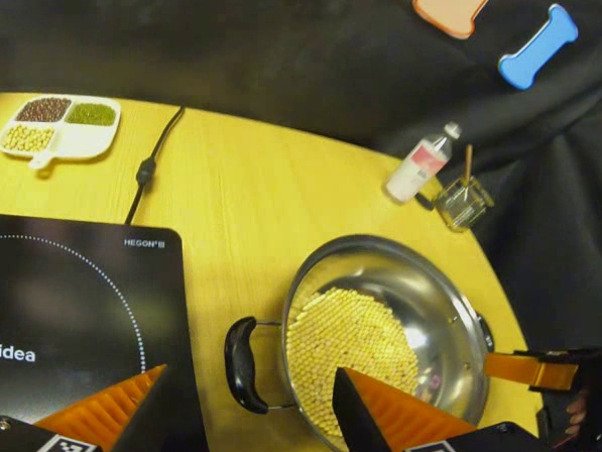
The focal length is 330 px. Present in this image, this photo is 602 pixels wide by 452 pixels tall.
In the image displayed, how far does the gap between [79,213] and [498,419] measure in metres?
0.71

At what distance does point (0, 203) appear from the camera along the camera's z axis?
22.5 centimetres

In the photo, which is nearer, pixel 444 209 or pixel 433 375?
pixel 433 375

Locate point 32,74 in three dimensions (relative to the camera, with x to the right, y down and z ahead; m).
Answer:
(-0.388, -0.270, 0.304)

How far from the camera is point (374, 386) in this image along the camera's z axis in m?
0.13

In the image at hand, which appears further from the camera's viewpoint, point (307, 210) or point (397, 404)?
point (307, 210)

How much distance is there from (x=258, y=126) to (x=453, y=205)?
0.42 metres

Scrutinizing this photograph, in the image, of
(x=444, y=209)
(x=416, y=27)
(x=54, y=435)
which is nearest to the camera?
(x=54, y=435)

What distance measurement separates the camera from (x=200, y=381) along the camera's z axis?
0.757 ft

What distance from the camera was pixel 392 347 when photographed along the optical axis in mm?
341

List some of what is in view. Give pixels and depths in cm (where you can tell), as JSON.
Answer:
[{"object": "black cable", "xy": [147, 166]}, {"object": "black induction cooktop", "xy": [16, 312], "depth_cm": 15.0}, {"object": "steel pot", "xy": [419, 288], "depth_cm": 36.9}]

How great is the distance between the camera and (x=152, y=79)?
0.40m

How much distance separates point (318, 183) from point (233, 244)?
8.21 inches

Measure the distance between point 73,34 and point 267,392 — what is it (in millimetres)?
553

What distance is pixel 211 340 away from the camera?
0.26 meters

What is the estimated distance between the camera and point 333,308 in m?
0.34

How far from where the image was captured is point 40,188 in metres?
0.26

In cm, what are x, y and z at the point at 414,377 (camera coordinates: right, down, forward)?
(14.1, 19.9, 32.6)
